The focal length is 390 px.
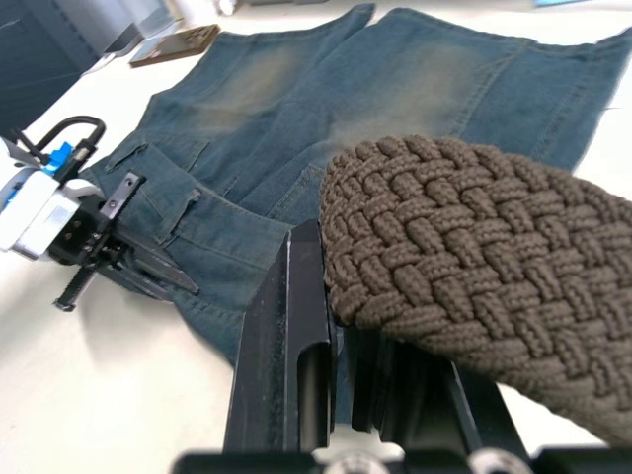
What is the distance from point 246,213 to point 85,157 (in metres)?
0.123

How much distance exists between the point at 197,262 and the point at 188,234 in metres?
0.032

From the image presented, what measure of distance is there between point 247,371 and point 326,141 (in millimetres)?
303

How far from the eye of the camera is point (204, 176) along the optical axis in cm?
37.1

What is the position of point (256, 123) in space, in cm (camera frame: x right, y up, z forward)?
(-6.2, 11.3, 40.0)

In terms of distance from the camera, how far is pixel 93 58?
2.994ft

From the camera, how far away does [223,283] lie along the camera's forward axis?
0.921ft

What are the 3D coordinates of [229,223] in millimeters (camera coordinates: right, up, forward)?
(-69, 8, 309)

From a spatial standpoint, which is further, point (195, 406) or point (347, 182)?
point (195, 406)

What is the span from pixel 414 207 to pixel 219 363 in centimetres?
22.9

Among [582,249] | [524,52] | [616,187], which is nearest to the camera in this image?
[582,249]

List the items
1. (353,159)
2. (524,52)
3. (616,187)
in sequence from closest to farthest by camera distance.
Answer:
(353,159), (616,187), (524,52)

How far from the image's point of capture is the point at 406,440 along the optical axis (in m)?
0.068

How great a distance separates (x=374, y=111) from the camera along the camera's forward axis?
365mm

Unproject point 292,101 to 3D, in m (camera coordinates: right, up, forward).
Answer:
(-0.023, 0.134, 0.392)

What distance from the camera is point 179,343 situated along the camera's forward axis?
278 mm

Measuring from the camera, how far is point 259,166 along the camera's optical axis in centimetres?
35.2

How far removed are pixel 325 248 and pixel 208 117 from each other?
427 millimetres

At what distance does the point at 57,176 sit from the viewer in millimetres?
254

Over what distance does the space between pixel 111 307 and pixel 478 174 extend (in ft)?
1.096

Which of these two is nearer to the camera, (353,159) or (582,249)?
(582,249)

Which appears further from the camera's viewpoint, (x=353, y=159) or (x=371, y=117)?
(x=371, y=117)

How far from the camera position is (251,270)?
0.269 m
